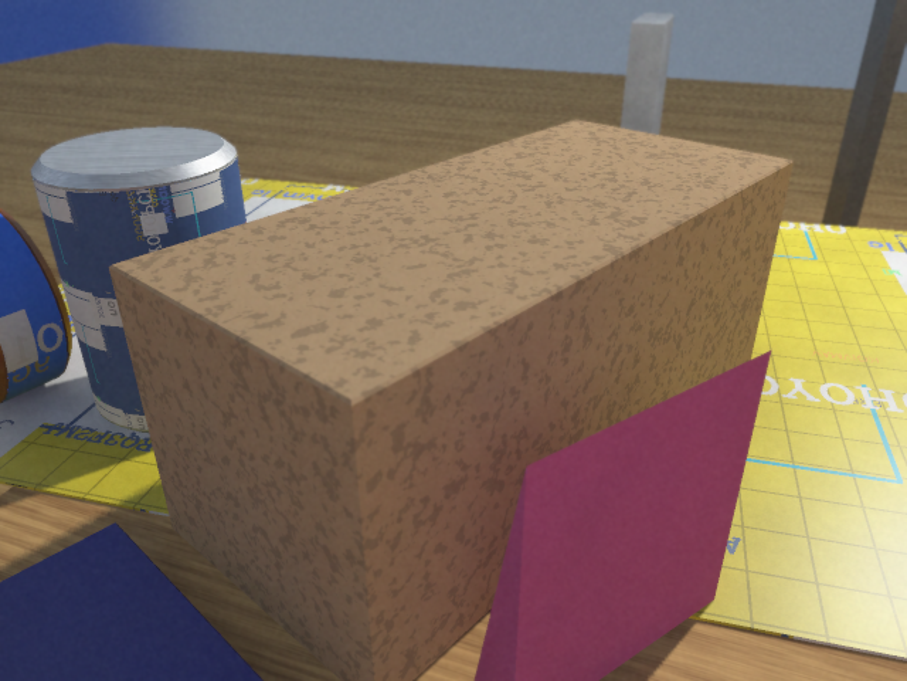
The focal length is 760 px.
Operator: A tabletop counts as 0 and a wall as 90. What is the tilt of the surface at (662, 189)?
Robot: Roughly 0 deg.
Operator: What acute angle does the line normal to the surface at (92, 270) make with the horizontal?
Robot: Roughly 0 deg.
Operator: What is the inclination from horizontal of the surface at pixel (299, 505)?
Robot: Roughly 90 deg.
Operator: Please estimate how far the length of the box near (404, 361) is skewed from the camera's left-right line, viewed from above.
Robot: Roughly 48 deg.
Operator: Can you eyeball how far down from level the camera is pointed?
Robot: Roughly 29 deg.
